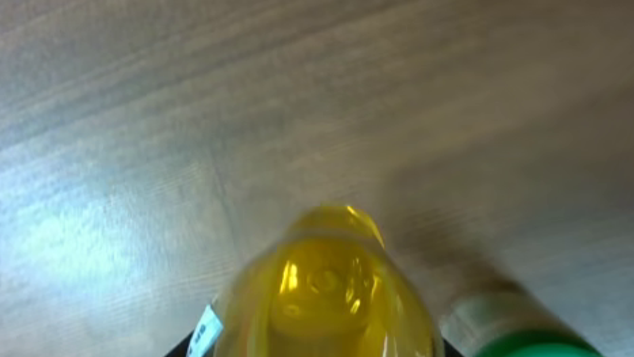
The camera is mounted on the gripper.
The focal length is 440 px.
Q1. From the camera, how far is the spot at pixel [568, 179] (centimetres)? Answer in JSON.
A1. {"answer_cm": 24.4}

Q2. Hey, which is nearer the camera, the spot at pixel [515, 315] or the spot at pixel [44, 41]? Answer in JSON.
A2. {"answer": "spot at pixel [515, 315]"}

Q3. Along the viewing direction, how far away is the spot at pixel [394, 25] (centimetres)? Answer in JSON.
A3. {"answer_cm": 25.2}

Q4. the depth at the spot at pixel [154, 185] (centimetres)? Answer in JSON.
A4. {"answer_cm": 27.2}

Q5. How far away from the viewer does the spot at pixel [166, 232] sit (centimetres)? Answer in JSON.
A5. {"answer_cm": 27.3}

